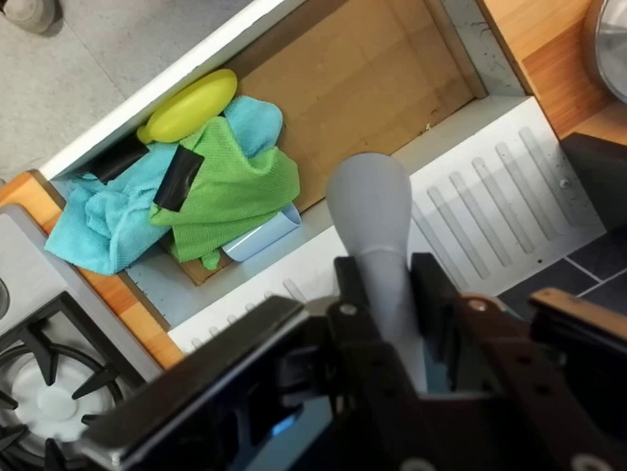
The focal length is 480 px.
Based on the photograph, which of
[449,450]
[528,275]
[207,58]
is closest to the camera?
[449,450]

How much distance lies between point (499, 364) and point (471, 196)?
0.274 m

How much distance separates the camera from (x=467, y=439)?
85 mm

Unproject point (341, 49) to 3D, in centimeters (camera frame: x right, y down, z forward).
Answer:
(2.4, -16.0, 41.3)

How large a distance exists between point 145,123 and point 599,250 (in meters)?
0.372

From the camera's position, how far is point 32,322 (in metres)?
0.364

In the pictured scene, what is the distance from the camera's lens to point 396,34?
0.408 m

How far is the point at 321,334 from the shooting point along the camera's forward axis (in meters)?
0.122

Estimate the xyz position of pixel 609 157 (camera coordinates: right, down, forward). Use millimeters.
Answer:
(174, -46, 285)

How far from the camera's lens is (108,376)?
37.3 cm

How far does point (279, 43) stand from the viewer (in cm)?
40.9

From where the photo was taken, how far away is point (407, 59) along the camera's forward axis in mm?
417

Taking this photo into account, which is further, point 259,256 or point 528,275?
point 259,256

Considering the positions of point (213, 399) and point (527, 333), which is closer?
point (213, 399)

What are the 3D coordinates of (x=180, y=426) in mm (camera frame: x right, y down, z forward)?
(-23, 34, 84)

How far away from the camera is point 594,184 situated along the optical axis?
325 millimetres

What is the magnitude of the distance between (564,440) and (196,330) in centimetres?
34.9

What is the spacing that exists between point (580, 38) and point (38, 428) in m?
0.498

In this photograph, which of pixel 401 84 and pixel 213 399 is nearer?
pixel 213 399

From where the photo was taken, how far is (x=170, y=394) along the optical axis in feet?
0.301

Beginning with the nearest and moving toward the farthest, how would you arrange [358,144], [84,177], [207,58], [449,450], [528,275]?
1. [449,450]
2. [207,58]
3. [528,275]
4. [84,177]
5. [358,144]

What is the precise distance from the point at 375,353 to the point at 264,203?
28.2 cm

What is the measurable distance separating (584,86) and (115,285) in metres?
0.372
